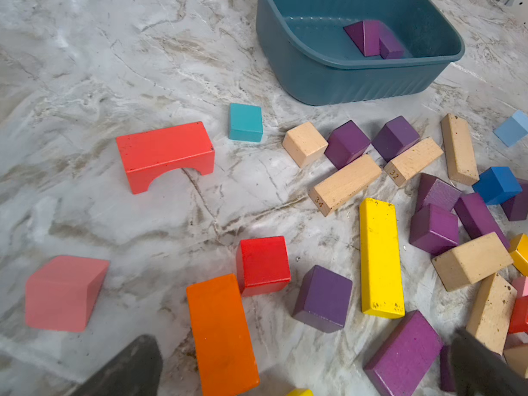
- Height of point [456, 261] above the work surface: 2 centimetres
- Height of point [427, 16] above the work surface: 6 centimetres
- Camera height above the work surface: 21 centimetres
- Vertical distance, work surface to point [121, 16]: 0 centimetres
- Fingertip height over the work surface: 11 centimetres
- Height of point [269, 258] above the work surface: 2 centimetres
